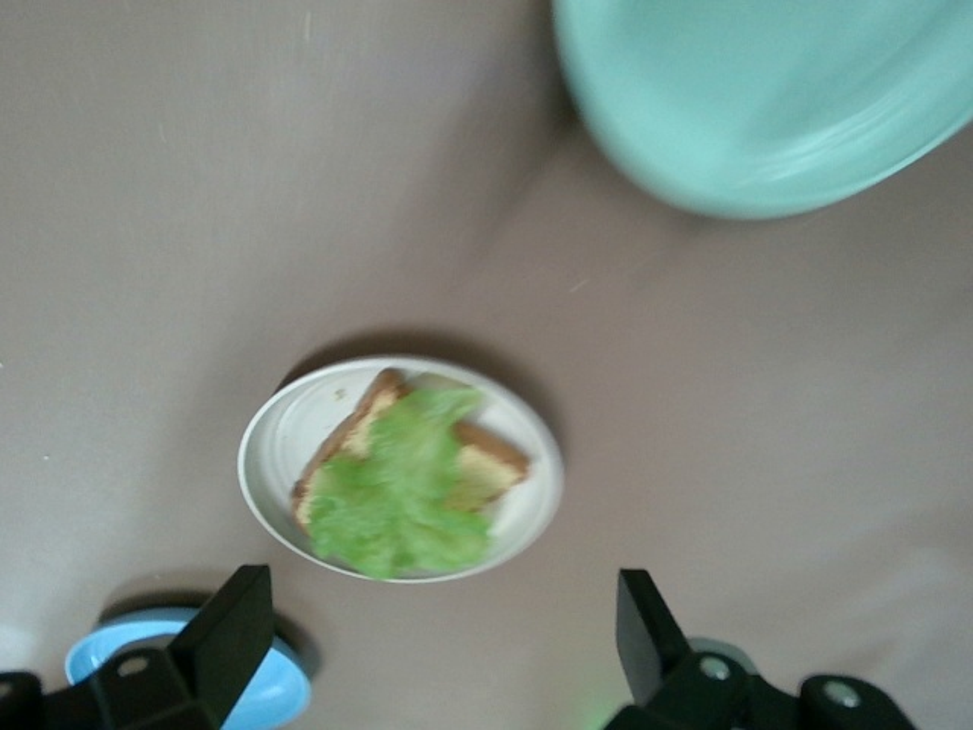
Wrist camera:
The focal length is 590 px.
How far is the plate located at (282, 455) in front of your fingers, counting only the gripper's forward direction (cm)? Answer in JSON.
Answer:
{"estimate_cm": 21.7}
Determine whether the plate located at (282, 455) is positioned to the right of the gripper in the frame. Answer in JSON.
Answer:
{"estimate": false}
